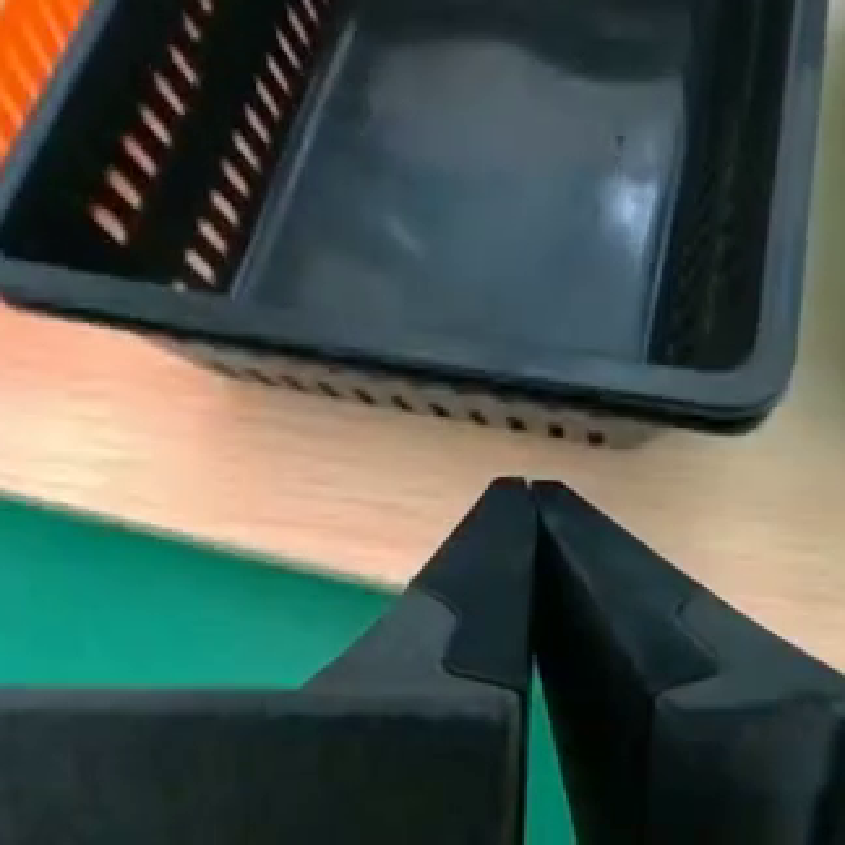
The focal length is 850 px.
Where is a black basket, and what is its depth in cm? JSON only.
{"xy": [410, 165], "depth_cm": 19.0}
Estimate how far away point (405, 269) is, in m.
0.18
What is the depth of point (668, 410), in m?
0.10
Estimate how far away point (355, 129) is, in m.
0.20
